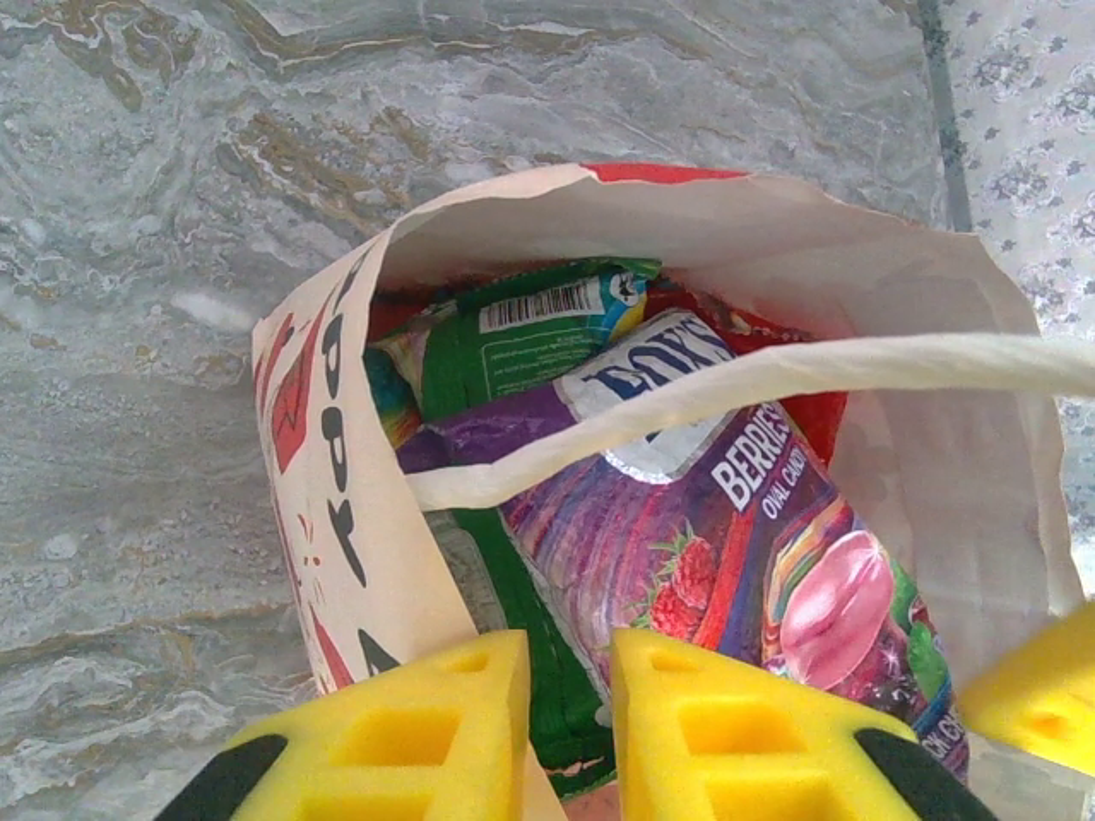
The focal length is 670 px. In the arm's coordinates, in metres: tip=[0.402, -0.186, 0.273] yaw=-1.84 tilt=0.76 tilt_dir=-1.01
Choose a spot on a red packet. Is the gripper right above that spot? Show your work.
Red packet: at (798, 329)
Spot straight below the gripper: (266, 529)
Offset right in the image ≈ 0.131 m
Offset up in the image ≈ 0.073 m
Image right, in the arm's axes = (cos(yaw), sin(yaw)) = (cos(-1.84), sin(-1.84)) = (-0.266, -0.964)
Image up, in the arm's axes = (-sin(yaw), cos(yaw)) = (0.964, -0.266)
Move = offset right * image right + offset up * image up = 0.131 * (-0.266, -0.964) + 0.073 * (0.964, -0.266) = (0.036, -0.146) m
Target = tip + move = (0.402, -0.186) + (0.036, -0.146) = (0.438, -0.332) m
Distance to move = sqrt(0.036^2 + (-0.146)^2) = 0.150 m
Lined up (within 0.02 m)? 0.150 >= 0.02, so no
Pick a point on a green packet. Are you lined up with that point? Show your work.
Green packet: at (514, 327)
Spot straight below the gripper: (266, 529)
Offset right in the image ≈ 0.037 m
Offset up in the image ≈ 0.067 m
Image right, in the arm's axes = (cos(yaw), sin(yaw)) = (cos(-1.84), sin(-1.84)) = (-0.266, -0.964)
Image up, in the arm's axes = (-sin(yaw), cos(yaw)) = (0.964, -0.266)
Move = offset right * image right + offset up * image up = 0.037 * (-0.266, -0.964) + 0.067 * (0.964, -0.266) = (0.055, -0.053) m
Target = tip + move = (0.402, -0.186) + (0.055, -0.053) = (0.457, -0.239) m
Distance to move = sqrt(0.055^2 + (-0.053)^2) = 0.076 m
Lined up (within 0.02 m)? 0.076 >= 0.02, so no
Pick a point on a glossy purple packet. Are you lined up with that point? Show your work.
Glossy purple packet: at (721, 548)
Spot straight below the gripper: (266, 529)
Offset right in the image ≈ 0.050 m
Offset up in the image ≈ 0.012 m, after correcting for the viewing angle (in raw pixels, the point is below the landing spot)
Image right, in the arm's axes = (cos(yaw), sin(yaw)) = (cos(-1.84), sin(-1.84)) = (-0.266, -0.964)
Image up, in the arm's axes = (-sin(yaw), cos(yaw)) = (0.964, -0.266)
Move = offset right * image right + offset up * image up = 0.050 * (-0.266, -0.964) + 0.012 * (0.964, -0.266) = (-0.002, -0.051) m
Target = tip + move = (0.402, -0.186) + (-0.002, -0.051) = (0.400, -0.237) m
Distance to move = sqrt((-0.002)^2 + (-0.051)^2) = 0.051 m
Lined up (within 0.02 m)? 0.051 >= 0.02, so no
